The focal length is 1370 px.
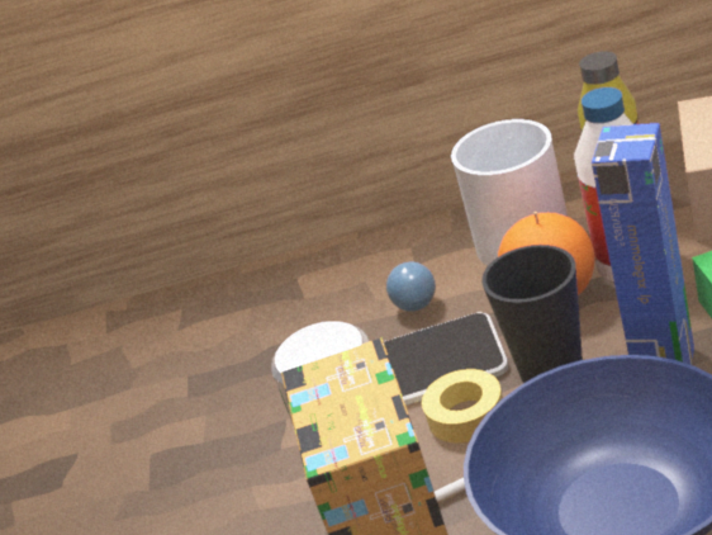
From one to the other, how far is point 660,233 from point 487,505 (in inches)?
8.14

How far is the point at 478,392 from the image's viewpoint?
0.991 meters

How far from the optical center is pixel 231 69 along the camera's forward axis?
1345 mm

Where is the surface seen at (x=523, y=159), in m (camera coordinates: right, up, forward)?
(0.140, 0.090, 1.143)

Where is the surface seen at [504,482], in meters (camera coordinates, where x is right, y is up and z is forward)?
(0.097, -0.140, 0.887)

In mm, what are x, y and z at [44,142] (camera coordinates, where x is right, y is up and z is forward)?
(-306, 123, 1367)

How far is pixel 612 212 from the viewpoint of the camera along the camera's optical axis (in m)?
0.880

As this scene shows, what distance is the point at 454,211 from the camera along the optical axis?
121.6 cm

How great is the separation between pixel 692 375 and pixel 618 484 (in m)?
0.086

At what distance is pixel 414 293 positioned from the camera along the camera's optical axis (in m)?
1.085

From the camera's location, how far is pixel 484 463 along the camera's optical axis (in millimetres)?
883

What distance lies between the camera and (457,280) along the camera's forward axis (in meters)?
1.128

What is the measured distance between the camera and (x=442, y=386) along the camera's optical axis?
39.10 inches

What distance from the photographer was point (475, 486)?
86.0 cm
